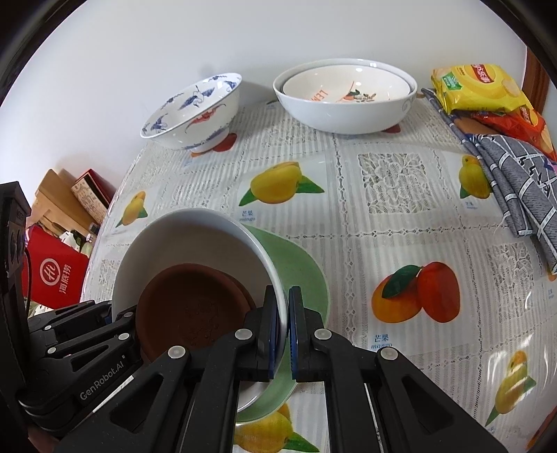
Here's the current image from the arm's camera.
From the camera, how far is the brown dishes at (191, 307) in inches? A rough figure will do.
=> 5 inches
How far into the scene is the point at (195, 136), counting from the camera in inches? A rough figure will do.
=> 10 inches
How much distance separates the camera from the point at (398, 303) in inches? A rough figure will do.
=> 6 inches
